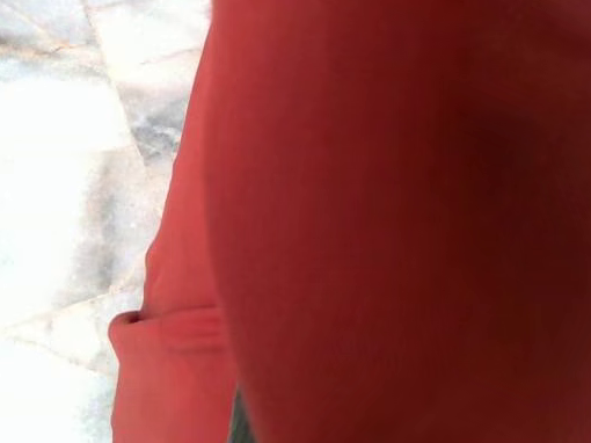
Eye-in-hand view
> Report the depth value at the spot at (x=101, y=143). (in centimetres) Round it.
84 cm
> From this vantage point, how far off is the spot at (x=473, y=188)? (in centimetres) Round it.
6 cm
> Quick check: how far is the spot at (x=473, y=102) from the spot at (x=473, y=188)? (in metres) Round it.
0.01 m
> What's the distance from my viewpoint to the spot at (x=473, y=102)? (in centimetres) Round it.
6 cm
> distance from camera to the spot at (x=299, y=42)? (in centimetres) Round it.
8 cm
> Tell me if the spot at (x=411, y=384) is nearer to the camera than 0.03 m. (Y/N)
N
